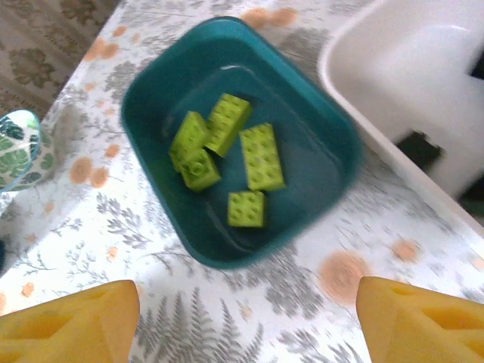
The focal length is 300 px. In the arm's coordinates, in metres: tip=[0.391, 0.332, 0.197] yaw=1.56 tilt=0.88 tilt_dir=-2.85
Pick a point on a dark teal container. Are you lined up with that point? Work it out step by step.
Dark teal container: pixel (310, 122)
Spot straight below the gripper: (320, 298)
Gap right in the picture ≈ 0.011 m, after correcting for the viewing angle (in raw pixels, the point is left of the landing spot)
Gap up in the picture ≈ 0.161 m
Picture right, in the arm's axes = (cos(yaw), sin(yaw)) = (cos(1.56), sin(1.56)) = (0.011, 1.000)
Picture up, in the arm's axes = (-sin(yaw), cos(yaw)) = (-1.000, 0.011)
Move = gap right × picture right + gap up × picture up = 0.011 × (0.011, 1.000) + 0.161 × (-1.000, 0.011) = (-0.161, 0.013) m
Target = tip + move = (0.391, 0.332) + (-0.161, 0.013) = (0.230, 0.345) m
Length of the move = √((-0.161)² + 0.013²) = 0.162 m
Lined up (within 0.02 m)? 0.162 ≥ 0.02, so no
